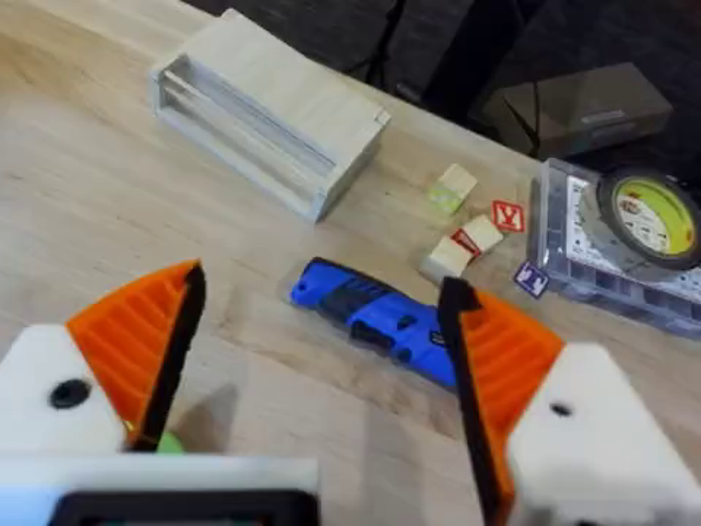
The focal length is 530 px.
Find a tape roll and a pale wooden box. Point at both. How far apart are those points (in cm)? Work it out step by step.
Tape roll: at (633, 235), depth ≈ 46.8 cm
Pale wooden box: at (267, 108), depth ≈ 45.3 cm
Offset across the image ≈ 33.7 cm
Depth offset = 46.8 - 45.3 = 1.5 cm
Total distance = √(offset across the image² + depth offset²) = √(33.7² + 1.5²) = 33.7 cm
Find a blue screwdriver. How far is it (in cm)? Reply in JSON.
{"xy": [377, 320], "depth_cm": 40.5}
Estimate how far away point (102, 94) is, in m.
0.488
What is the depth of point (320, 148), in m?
0.449
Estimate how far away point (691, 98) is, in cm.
215.1
